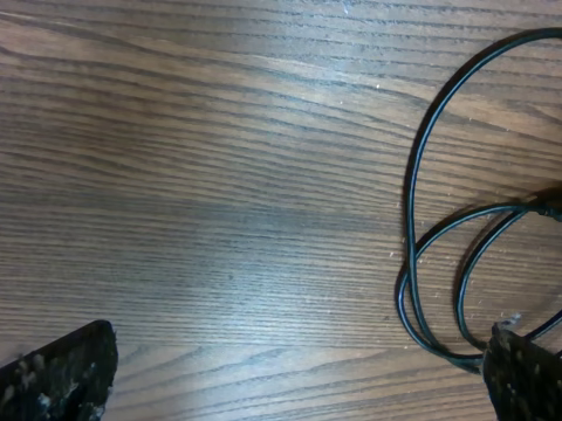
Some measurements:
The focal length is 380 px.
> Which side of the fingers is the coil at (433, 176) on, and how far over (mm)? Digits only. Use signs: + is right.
71
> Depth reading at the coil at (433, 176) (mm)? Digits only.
209
